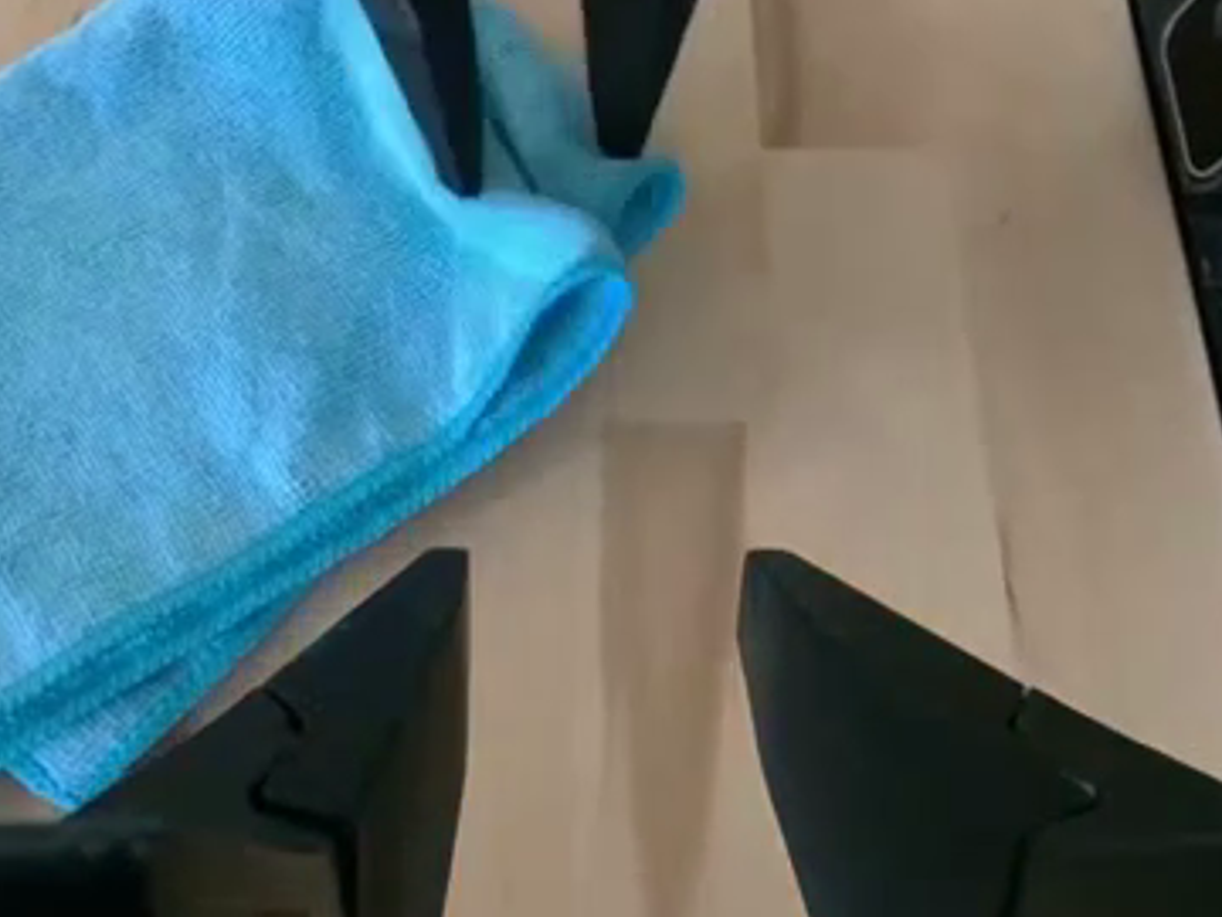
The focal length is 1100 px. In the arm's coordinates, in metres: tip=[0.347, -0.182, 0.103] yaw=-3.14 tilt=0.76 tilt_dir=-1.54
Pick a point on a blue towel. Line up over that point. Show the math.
Blue towel: at (66, 375)
Where the gripper would land: (596, 749)
Gap right in the picture ~ -0.114 m
Gap up in the picture ~ 0.078 m
Picture right, in the arm's axes = (cos(yaw), sin(yaw)) = (cos(-3.14), sin(-3.14)) = (-1.000, -0.002)
Picture up, in the arm's axes = (-sin(yaw), cos(yaw)) = (0.002, -1.000)
Move = gap right * picture right + gap up * picture up = -0.114 * (-1.000, -0.002) + 0.078 * (0.002, -1.000) = (0.114, -0.078) m
Goal = tip + move = (0.347, -0.182) + (0.114, -0.078) = (0.461, -0.260) m
Length of the move = sqrt(0.114**2 + (-0.078)**2) = 0.138 m
Lined up before the move (within 0.02 m)? 0.138 >= 0.02, so no
